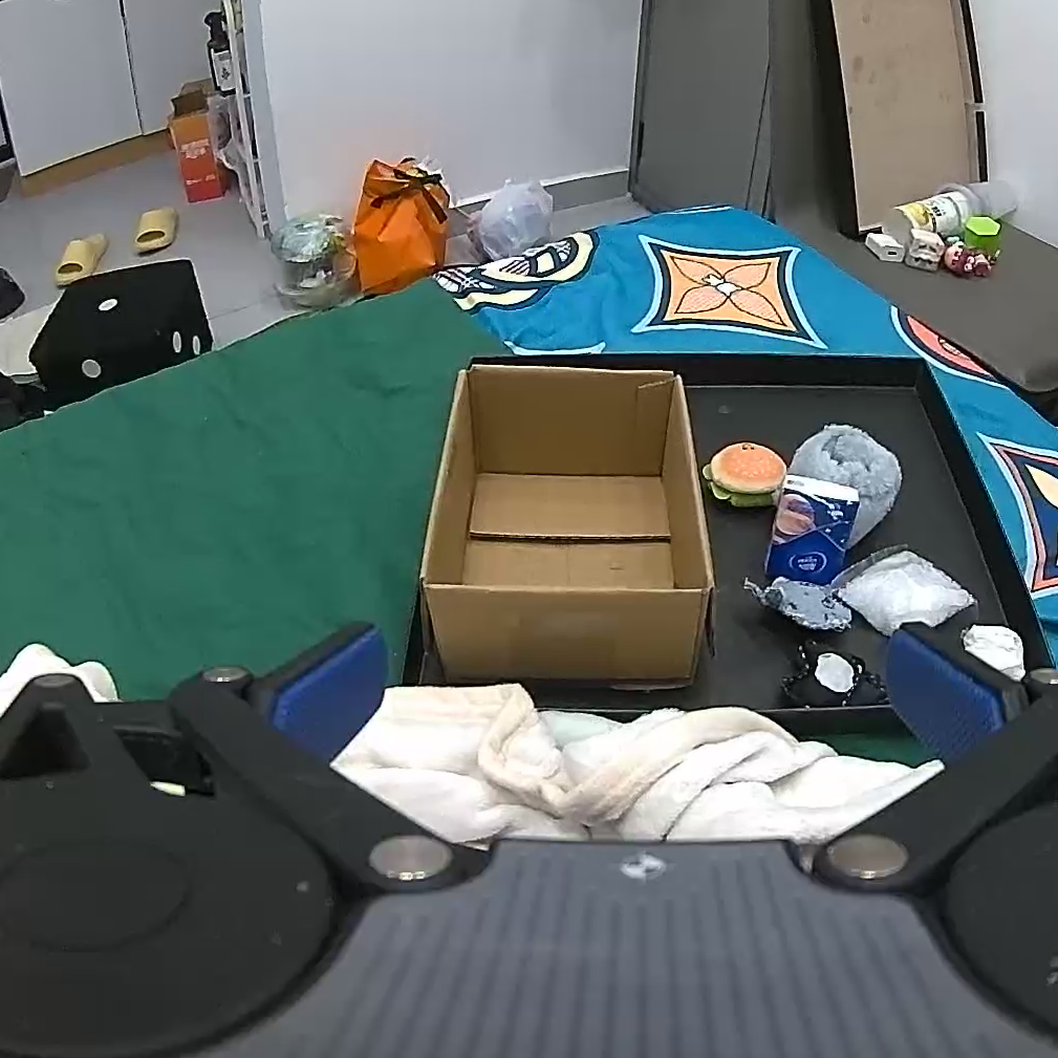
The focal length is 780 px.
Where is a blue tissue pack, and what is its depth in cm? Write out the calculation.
Location: (816, 516)
Opposite edges: (774, 524), (849, 538)
Apparent size = sqrt((849 - 774)**2 + (538 - 524)**2) = 76 px
Actual size ~ 5.1 cm
Distance = focal length * actual size / apparent size = 780 * 5.1 / 76 = 52.3 cm
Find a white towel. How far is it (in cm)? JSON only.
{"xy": [478, 767], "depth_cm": 35.8}
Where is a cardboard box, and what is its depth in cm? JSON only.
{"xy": [565, 554], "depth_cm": 52.6}
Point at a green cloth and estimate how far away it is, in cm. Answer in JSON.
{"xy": [228, 505], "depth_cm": 55.5}
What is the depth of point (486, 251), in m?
1.635
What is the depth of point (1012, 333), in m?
0.846
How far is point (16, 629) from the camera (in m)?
0.438
